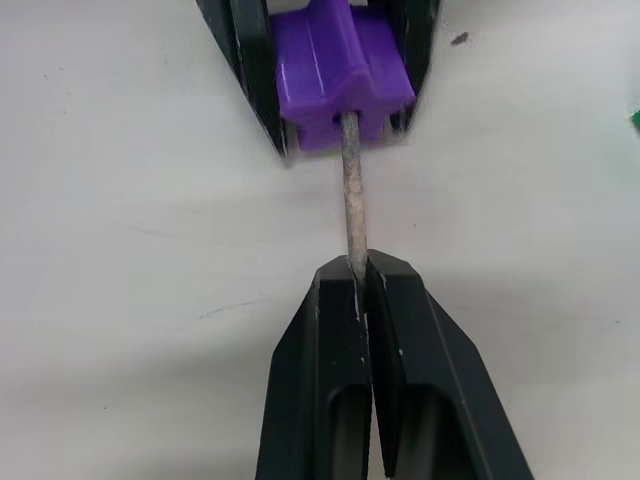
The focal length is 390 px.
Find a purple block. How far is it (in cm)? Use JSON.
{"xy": [338, 62], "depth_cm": 8.9}
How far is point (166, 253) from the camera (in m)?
0.103
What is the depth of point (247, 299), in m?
0.100
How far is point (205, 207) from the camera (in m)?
0.106
